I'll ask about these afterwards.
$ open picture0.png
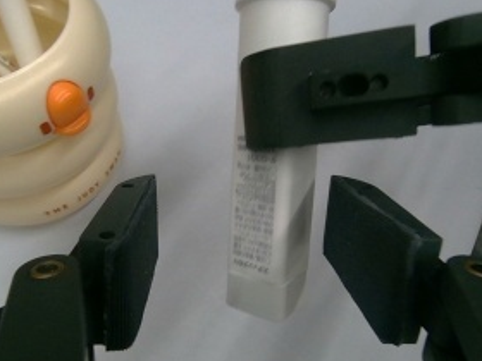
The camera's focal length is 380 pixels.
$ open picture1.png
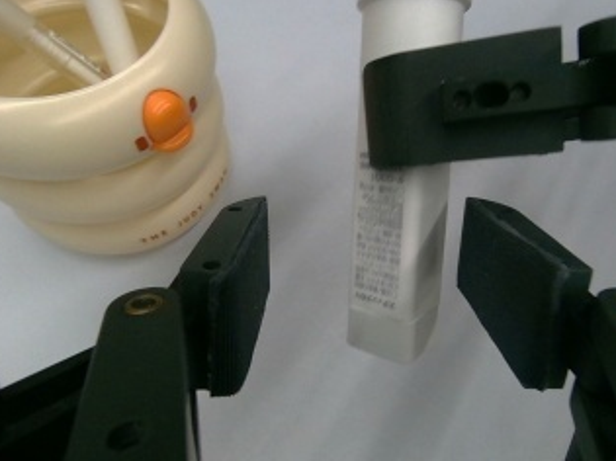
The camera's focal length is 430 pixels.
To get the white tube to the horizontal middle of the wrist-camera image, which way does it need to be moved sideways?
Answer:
Right.
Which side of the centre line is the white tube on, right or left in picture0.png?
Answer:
Left.
